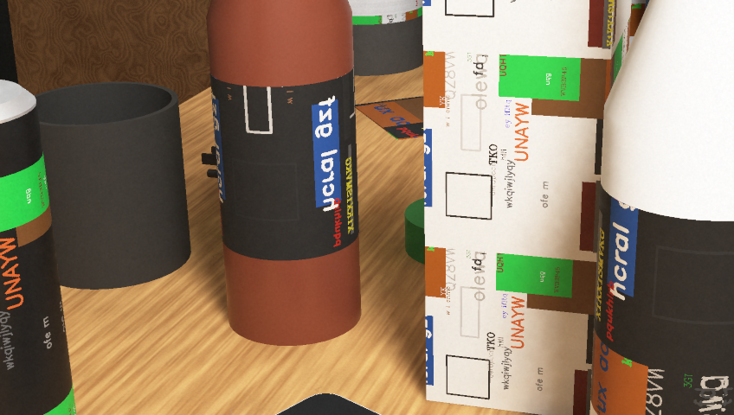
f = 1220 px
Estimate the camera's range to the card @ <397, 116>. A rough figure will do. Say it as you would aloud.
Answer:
Eighty-three centimetres
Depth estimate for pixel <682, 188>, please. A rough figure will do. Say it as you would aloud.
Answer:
Thirty-four centimetres
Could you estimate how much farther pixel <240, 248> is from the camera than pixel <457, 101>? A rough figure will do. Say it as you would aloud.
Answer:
Nine centimetres
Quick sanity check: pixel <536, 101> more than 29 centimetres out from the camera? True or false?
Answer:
True
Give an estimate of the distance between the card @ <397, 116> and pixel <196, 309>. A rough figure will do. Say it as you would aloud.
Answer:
Thirty-one centimetres
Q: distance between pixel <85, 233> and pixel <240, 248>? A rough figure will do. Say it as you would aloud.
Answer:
Ten centimetres
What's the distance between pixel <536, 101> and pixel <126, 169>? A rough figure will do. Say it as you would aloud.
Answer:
Twenty-two centimetres
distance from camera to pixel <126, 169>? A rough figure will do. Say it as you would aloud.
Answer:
Fifty-seven centimetres
